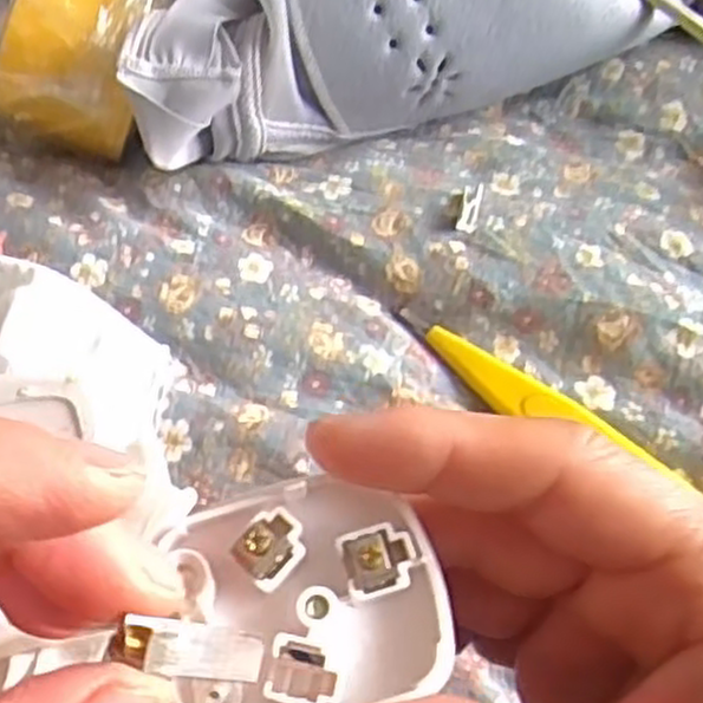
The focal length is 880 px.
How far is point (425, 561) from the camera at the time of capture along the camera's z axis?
0.509 ft

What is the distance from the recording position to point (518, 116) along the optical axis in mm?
352

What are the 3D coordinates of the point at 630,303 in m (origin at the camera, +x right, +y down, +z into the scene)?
(0.089, -0.015, 0.286)

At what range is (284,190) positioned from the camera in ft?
1.020

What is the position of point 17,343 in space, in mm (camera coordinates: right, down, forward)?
(-98, -2, 256)

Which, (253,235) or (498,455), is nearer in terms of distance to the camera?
(498,455)

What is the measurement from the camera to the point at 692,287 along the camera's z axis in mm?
295

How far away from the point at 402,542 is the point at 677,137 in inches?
9.64

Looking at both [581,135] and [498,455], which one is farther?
[581,135]

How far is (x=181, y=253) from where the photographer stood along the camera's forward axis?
291 mm

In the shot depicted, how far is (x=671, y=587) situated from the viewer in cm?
14.6

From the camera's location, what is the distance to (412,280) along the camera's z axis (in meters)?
0.294

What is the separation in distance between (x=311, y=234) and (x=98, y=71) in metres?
0.090

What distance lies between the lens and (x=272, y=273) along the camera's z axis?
293mm

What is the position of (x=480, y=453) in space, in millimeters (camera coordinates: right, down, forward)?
(22, 17, 148)

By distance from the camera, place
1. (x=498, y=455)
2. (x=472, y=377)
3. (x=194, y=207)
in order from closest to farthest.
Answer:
(x=498, y=455)
(x=472, y=377)
(x=194, y=207)

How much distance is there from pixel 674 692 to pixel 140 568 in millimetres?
89

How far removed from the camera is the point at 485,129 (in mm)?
342

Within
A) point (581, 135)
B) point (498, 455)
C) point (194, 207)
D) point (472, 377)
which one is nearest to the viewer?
point (498, 455)

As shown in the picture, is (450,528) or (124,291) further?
(124,291)

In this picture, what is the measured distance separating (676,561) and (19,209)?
23.8 cm

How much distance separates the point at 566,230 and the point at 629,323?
0.039 m

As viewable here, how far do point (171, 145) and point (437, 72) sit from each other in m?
0.096
